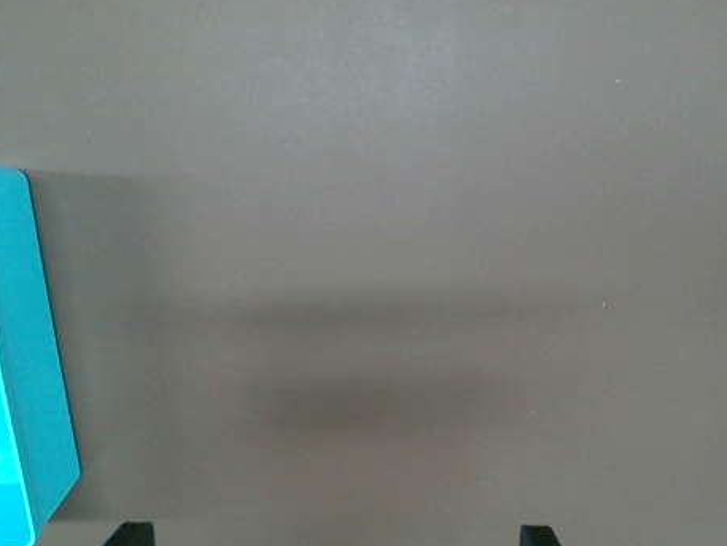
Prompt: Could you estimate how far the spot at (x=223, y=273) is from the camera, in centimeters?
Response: 56.2 centimeters or so.

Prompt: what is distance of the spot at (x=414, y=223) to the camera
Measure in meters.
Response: The depth is 0.549 meters.

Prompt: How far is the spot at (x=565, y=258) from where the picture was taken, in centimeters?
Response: 55.1 centimeters from the camera.

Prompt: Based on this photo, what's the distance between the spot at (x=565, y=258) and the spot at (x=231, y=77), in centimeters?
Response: Looks like 33.1 centimeters.

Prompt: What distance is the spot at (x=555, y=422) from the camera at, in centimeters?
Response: I'd say 58.0 centimeters.

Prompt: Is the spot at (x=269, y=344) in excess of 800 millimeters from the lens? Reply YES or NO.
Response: NO

